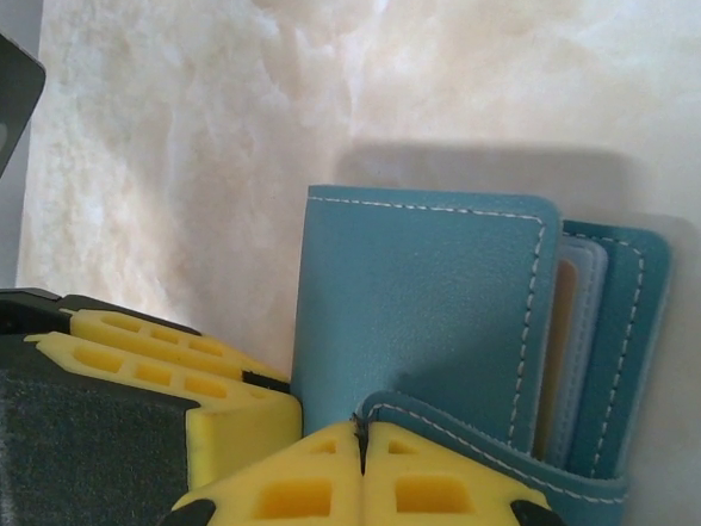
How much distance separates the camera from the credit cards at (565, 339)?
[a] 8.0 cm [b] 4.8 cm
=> a
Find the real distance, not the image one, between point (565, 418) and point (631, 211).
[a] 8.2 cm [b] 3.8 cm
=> b
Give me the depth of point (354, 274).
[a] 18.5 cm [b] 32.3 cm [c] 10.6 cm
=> c
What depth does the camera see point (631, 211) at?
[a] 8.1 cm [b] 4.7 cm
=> a
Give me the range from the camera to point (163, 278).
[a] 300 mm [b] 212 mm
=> b
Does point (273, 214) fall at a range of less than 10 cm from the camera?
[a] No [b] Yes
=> a
